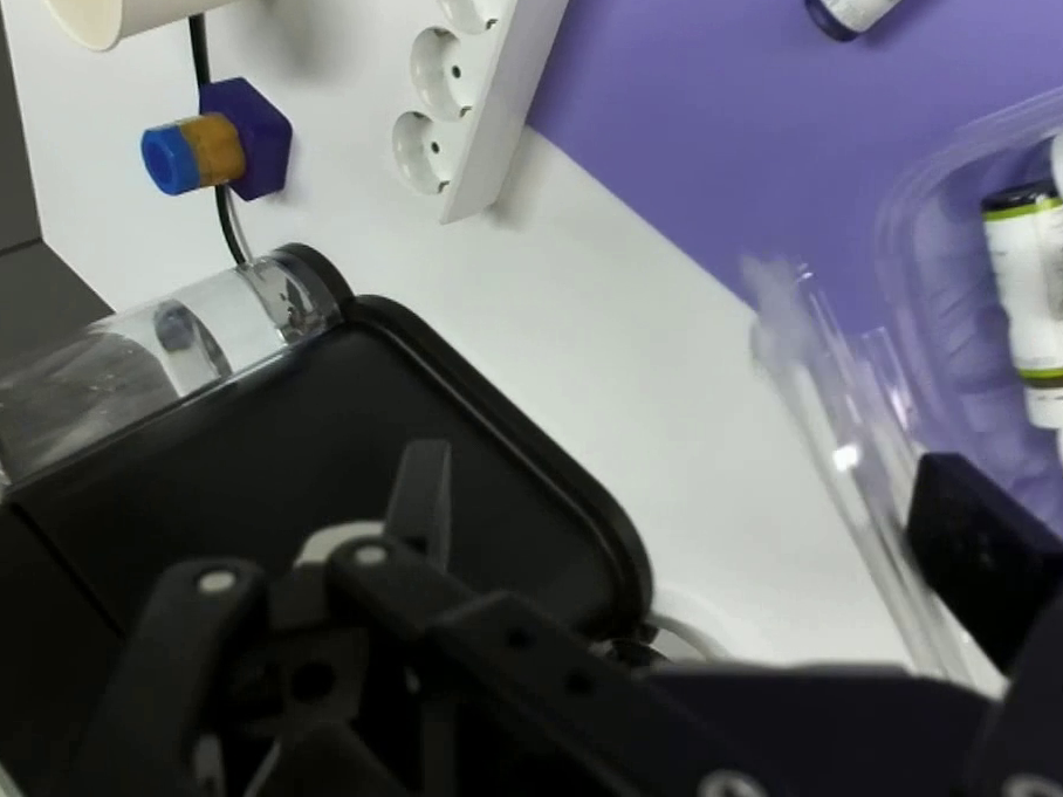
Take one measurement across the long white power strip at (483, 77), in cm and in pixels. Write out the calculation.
Real size ~ 5.7 cm
Edges: (411, 52), (533, 95)
Apparent size = sqrt((533 - 411)**2 + (95 - 52)**2) = 129 px
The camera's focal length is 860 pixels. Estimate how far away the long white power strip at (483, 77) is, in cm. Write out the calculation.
Distance from the camera = focal length * real size / apparent size = 860 * 5.7 / 129 = 38.0 cm
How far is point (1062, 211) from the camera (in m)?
0.264
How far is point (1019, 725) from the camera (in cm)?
7.8
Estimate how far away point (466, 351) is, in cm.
51.8
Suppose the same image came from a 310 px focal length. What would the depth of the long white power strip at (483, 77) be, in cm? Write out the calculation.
Distance from the camera = focal length * real size / apparent size = 310 * 5.7 / 129 = 13.7 cm
